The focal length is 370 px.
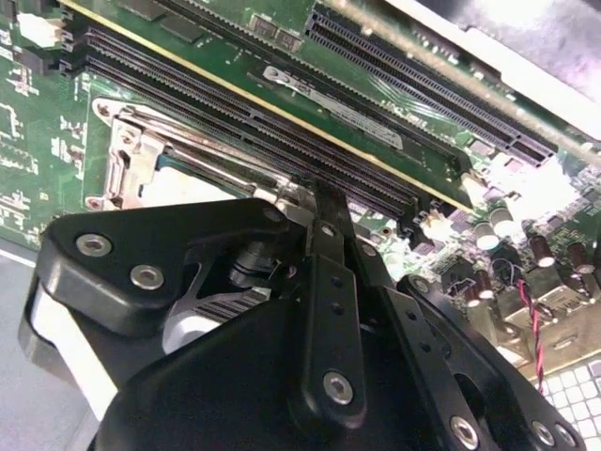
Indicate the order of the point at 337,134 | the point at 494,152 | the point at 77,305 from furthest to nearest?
the point at 494,152 > the point at 337,134 > the point at 77,305

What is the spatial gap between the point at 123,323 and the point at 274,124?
9.2 centimetres

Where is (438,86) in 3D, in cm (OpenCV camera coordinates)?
(4.2, -4.1, 11.2)

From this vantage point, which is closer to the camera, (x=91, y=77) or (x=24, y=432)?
(x=91, y=77)

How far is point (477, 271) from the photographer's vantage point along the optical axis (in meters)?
0.173

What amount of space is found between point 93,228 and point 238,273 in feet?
0.141

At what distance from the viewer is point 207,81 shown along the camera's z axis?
0.129 meters

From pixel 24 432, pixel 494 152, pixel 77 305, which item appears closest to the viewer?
pixel 77 305

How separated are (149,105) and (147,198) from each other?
0.141 feet

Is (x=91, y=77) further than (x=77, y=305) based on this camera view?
Yes

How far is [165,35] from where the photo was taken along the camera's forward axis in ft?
0.325

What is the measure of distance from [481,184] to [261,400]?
10.0 cm

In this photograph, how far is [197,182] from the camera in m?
0.155

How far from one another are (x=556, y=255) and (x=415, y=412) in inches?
5.06

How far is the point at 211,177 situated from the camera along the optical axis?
0.516 ft

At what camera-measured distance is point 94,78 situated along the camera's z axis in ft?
0.454

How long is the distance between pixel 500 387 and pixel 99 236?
0.315 ft

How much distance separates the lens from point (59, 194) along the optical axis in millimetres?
183

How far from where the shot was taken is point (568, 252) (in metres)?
0.155

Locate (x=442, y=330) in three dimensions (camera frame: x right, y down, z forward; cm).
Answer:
(4.1, 3.0, 10.4)

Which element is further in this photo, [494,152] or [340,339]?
[494,152]

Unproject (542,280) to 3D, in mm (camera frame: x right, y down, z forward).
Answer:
(106, 25, 161)

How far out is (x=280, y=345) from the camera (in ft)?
0.245
